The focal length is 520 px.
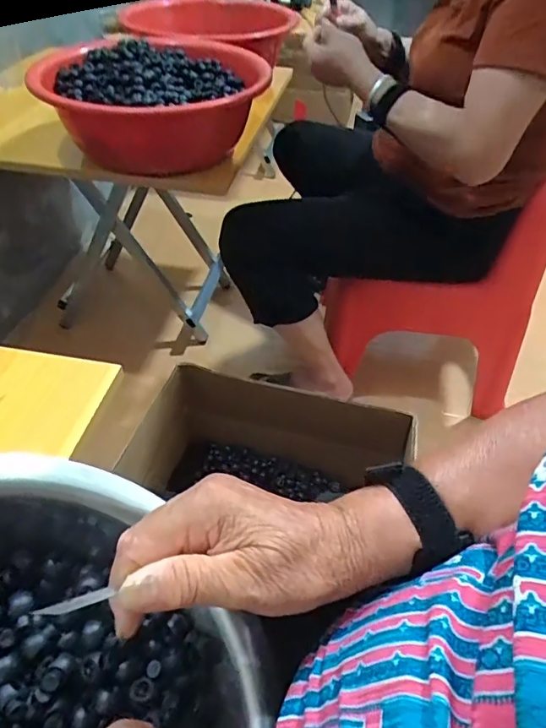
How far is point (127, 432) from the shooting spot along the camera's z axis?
1121mm

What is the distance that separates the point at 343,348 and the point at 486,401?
319 millimetres

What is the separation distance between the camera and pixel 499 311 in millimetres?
970

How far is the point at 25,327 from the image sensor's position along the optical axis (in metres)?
1.270

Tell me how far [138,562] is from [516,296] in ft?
2.940

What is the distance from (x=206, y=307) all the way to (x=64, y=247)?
1.326 ft

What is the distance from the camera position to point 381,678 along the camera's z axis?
0.210 meters

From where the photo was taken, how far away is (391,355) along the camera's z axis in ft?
4.029

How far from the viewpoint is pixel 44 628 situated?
1.013 feet

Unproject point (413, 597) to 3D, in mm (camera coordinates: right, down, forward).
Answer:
(65, 108, 240)

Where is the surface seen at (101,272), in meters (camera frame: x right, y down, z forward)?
(-0.453, -0.243, 1.376)

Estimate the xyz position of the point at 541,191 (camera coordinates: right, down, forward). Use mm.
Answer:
(418, -269, 808)

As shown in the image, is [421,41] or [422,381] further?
[422,381]

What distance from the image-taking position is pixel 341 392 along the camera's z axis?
105.5cm

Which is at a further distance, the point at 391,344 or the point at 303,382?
the point at 391,344

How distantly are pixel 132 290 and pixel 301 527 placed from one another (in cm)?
123.9

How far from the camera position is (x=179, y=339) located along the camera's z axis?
1222mm

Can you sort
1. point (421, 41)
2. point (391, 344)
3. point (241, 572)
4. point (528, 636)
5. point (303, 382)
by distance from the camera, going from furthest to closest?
1. point (391, 344)
2. point (303, 382)
3. point (421, 41)
4. point (241, 572)
5. point (528, 636)

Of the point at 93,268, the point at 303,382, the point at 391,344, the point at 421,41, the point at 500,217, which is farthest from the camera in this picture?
the point at 93,268

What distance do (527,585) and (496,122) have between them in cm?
67.6

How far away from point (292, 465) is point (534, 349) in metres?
0.774

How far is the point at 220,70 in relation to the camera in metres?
0.809

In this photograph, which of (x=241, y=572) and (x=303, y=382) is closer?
(x=241, y=572)
